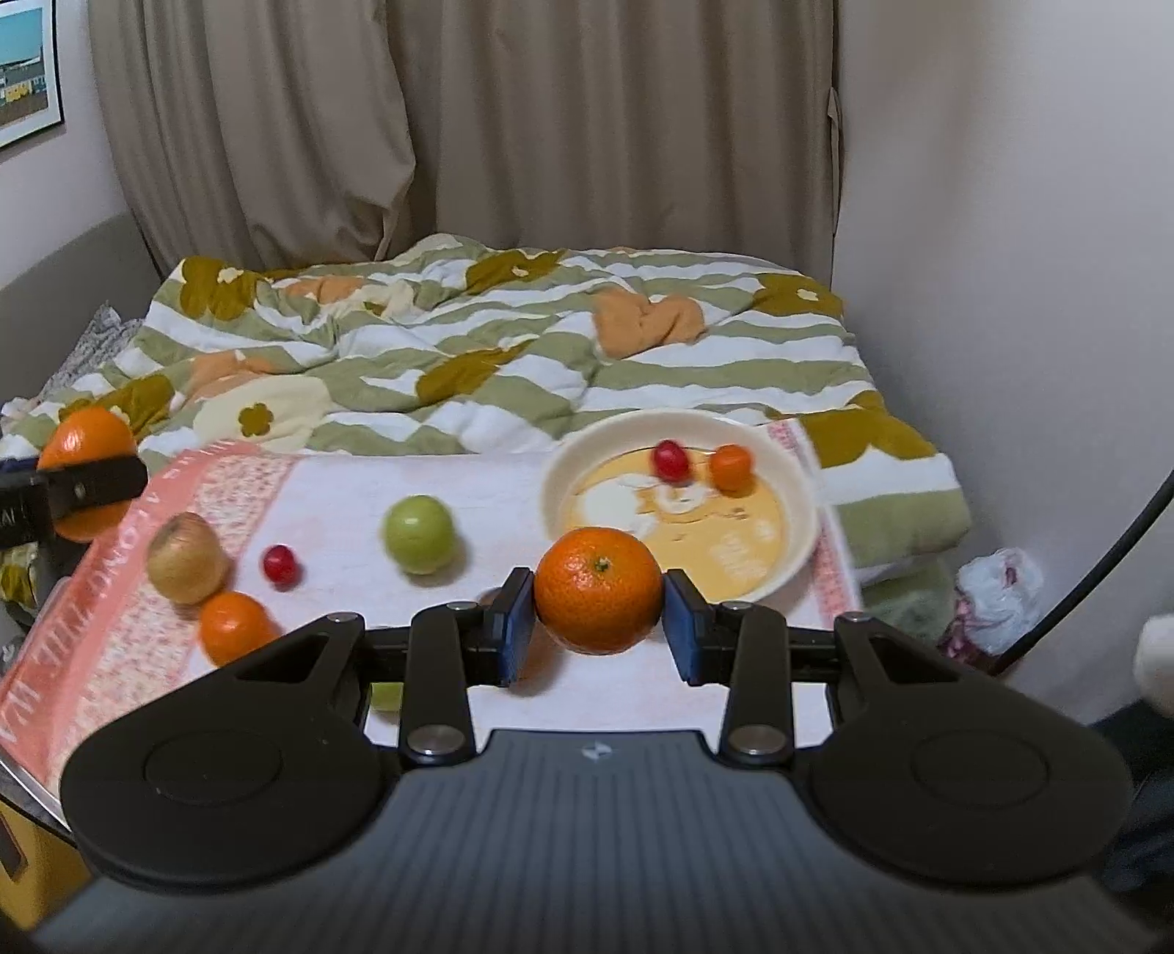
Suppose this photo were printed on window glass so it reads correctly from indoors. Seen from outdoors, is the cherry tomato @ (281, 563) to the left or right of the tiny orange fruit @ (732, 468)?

right

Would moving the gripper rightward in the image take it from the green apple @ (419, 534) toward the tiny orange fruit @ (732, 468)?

yes

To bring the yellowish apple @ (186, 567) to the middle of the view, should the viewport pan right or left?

left

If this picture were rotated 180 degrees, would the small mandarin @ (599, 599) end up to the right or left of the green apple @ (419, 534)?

left

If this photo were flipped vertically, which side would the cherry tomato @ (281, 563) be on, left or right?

left

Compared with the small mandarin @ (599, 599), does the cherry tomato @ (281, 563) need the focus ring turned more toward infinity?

yes

